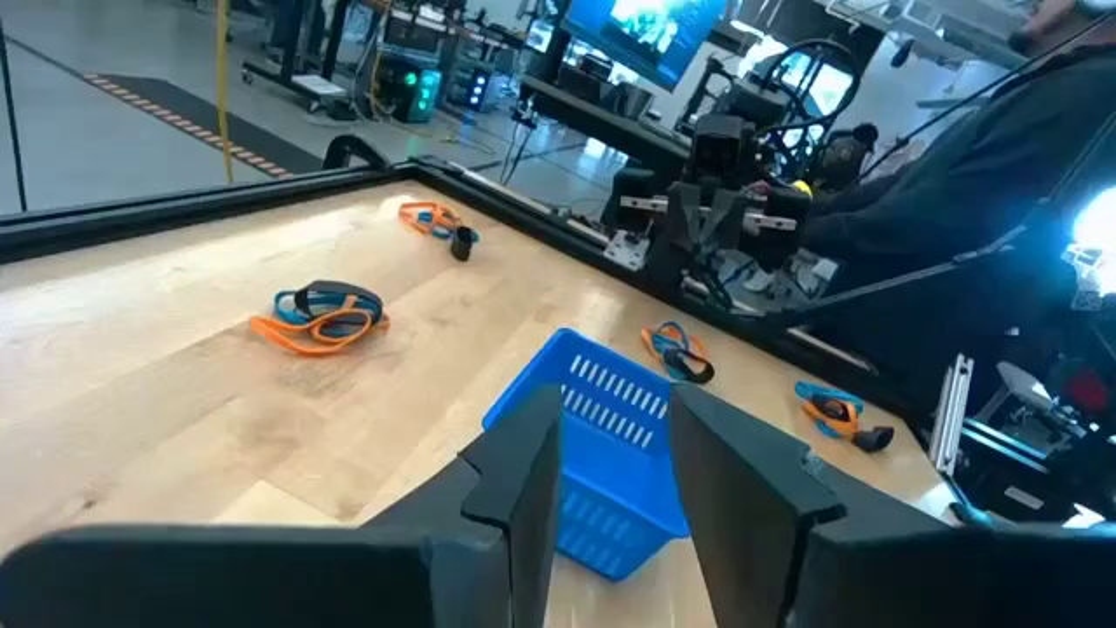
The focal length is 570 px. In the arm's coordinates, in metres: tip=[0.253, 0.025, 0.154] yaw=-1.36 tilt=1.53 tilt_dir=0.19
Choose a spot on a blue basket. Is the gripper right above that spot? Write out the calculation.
Blue basket: pixel (621, 517)
Where the gripper would land: below the picture
Gap right in the picture ~ 0.068 m
Gap up in the picture ~ 0.120 m
Picture right, in the arm's axes = (cos(yaw), sin(yaw)) = (cos(-1.36), sin(-1.36)) = (0.209, -0.978)
Picture up, in the arm's axes = (-sin(yaw), cos(yaw)) = (0.978, 0.209)
Move = gap right * picture right + gap up * picture up = 0.068 * (0.209, -0.978) + 0.120 * (0.978, 0.209) = (0.132, -0.041) m
Goal = tip + move = (0.253, 0.025) + (0.132, -0.041) = (0.385, -0.016) m
Distance to move = sqrt(0.132**2 + (-0.041)**2) = 0.138 m
Lined up (within 0.02 m)? 0.138 >= 0.02, so no
